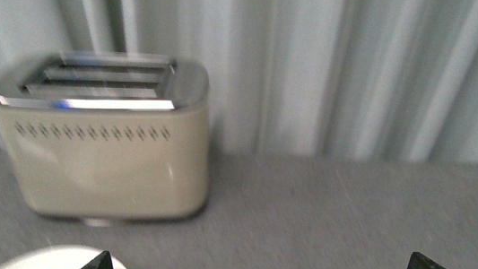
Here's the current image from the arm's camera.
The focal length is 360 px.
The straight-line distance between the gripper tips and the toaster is 329 millimetres.
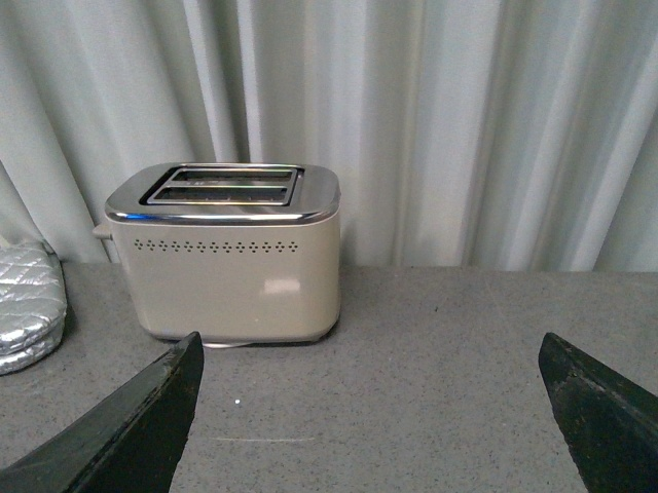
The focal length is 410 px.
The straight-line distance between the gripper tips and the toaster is 331 millimetres.
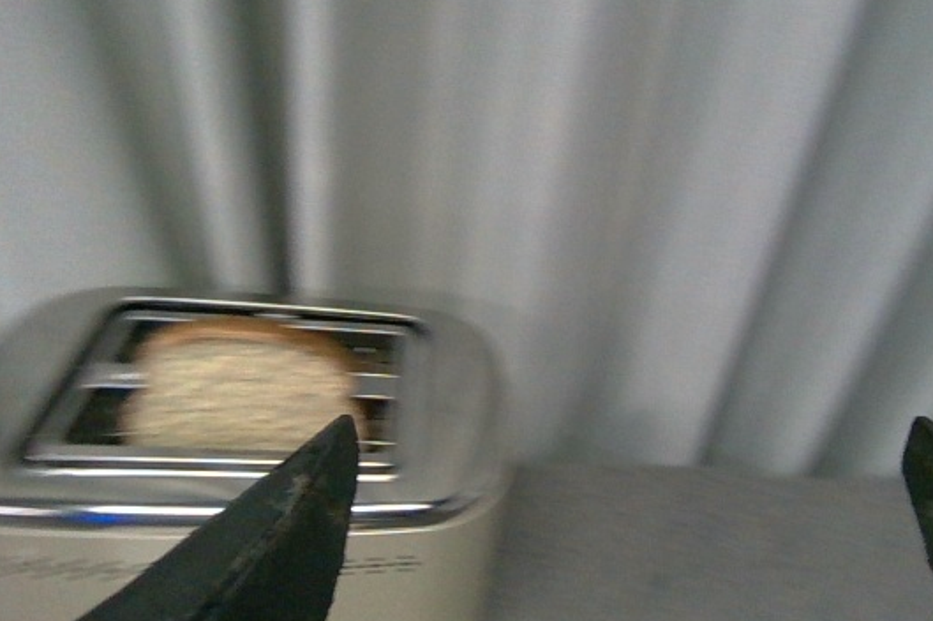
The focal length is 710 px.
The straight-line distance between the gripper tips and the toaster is 267 millimetres.
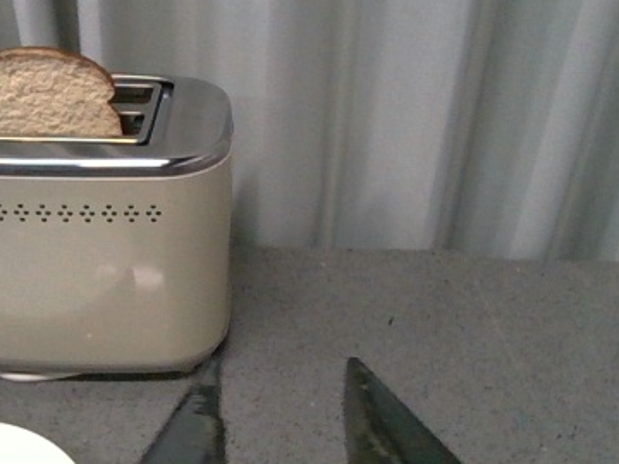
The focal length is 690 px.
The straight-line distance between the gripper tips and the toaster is 350 millimetres.
